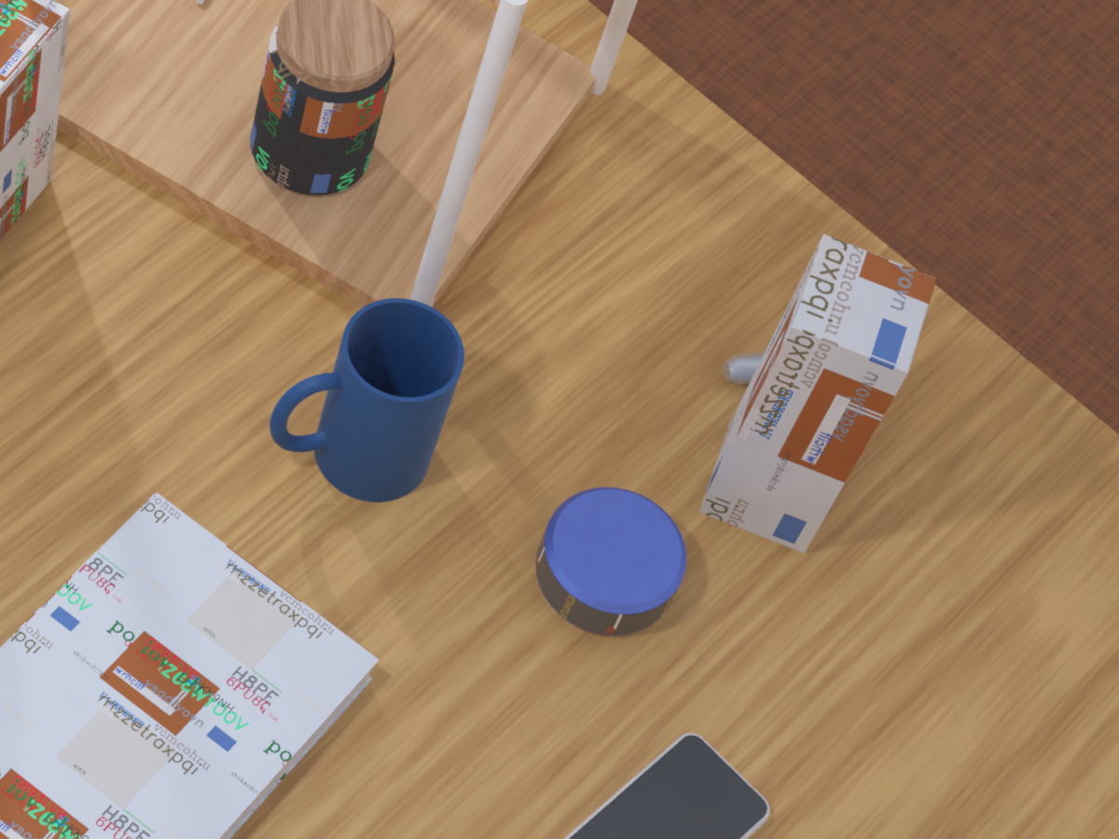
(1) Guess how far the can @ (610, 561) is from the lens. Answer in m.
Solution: 1.69 metres
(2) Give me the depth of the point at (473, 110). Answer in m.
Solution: 1.60 metres
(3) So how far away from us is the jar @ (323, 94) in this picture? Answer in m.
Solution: 1.73 metres
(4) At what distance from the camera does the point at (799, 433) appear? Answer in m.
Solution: 1.67 metres
